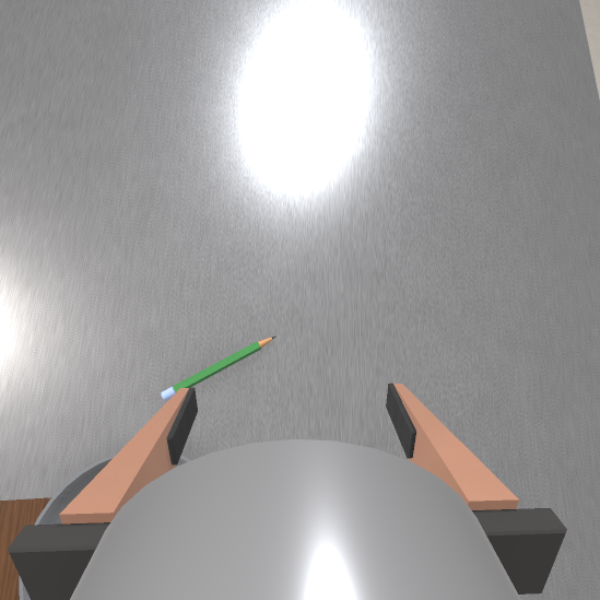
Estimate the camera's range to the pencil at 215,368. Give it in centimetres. It's 39.2cm away.
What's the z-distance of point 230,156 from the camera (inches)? It's roughly 18.4in from the lens.
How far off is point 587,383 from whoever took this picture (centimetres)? 48.9cm or so.
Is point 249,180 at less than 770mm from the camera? Yep
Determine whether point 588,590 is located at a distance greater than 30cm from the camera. Yep
